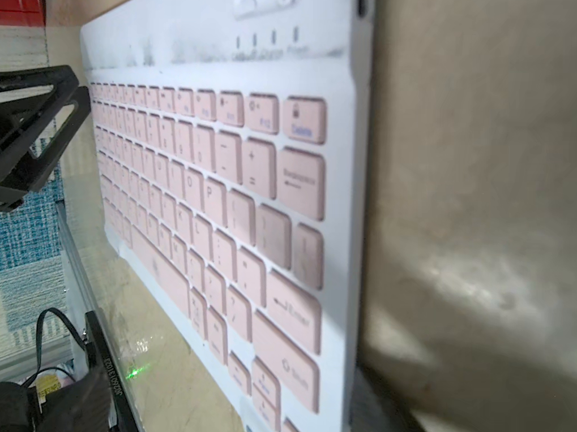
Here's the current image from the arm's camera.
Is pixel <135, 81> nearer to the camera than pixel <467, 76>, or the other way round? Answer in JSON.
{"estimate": "pixel <467, 76>"}
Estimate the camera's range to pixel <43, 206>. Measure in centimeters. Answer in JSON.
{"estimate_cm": 56.6}
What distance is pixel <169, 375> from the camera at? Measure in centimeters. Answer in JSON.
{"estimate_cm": 24.1}
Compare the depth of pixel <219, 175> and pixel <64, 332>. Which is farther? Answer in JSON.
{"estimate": "pixel <64, 332>"}
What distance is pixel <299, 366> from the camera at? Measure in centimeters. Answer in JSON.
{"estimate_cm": 11.0}
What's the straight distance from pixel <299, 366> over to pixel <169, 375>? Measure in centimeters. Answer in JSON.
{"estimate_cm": 16.3}
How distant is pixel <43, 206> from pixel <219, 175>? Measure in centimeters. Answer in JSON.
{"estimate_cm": 57.9}
